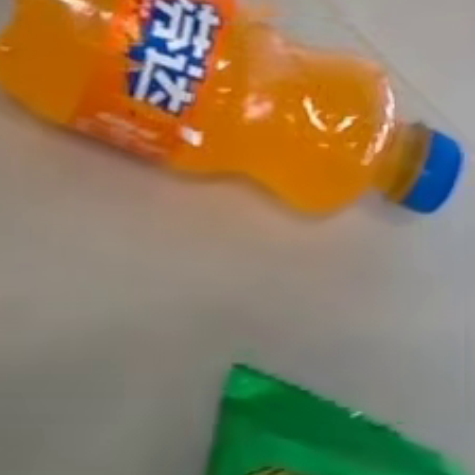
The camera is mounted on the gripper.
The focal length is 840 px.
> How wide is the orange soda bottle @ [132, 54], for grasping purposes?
Approx. 5.3 cm
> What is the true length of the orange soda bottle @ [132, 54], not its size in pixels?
Approx. 15.1 cm
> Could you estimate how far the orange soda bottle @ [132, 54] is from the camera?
Approx. 24.8 cm
